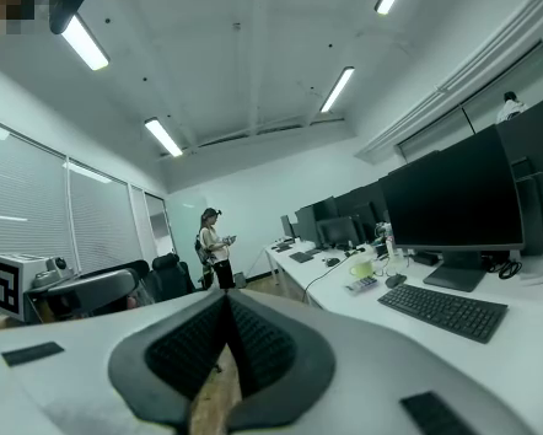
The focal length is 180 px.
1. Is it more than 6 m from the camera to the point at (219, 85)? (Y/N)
N
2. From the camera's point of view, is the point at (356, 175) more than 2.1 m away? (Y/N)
Y
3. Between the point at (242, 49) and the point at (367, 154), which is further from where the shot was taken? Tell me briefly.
Looks like the point at (367, 154).
